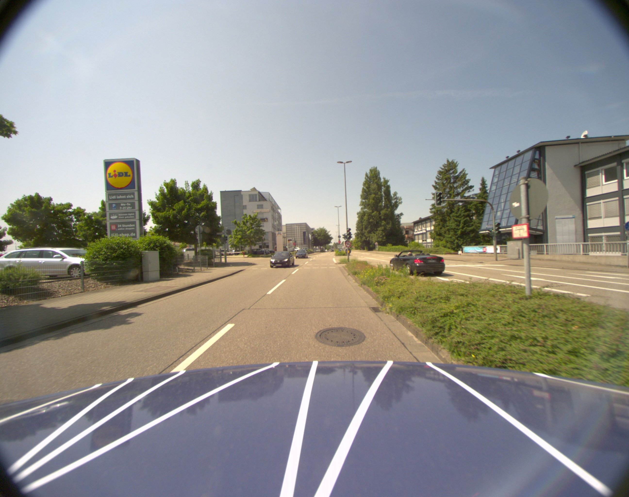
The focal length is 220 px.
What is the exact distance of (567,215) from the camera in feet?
83.8

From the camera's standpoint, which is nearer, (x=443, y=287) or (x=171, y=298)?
(x=171, y=298)

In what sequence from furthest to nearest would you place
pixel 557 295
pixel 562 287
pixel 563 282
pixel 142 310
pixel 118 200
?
pixel 118 200, pixel 563 282, pixel 562 287, pixel 557 295, pixel 142 310

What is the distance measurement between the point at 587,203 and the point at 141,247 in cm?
4199

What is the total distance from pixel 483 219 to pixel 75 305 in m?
45.1

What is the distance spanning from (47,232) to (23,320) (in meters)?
30.9

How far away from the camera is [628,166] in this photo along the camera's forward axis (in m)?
22.0

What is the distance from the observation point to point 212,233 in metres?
22.3

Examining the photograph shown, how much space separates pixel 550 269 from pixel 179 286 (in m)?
21.5

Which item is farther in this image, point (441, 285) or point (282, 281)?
point (282, 281)

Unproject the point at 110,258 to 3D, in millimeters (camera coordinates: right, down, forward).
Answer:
(-8882, 325, 9548)

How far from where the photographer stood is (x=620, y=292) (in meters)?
7.37

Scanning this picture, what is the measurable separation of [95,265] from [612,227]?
42.2m

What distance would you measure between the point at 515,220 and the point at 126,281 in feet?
44.9

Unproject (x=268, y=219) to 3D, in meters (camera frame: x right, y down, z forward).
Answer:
(-14.61, -9.68, 69.11)

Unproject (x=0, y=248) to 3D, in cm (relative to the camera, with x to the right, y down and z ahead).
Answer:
(-4330, -39, 3029)

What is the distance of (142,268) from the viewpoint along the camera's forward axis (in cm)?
1043

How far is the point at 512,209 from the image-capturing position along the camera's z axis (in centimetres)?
334

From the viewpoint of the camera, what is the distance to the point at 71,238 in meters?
28.8

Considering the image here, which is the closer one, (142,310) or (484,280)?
(142,310)

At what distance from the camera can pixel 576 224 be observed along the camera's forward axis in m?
25.5

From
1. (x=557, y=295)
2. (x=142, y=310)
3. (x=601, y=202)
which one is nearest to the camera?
(x=142, y=310)

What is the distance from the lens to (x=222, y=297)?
808 cm
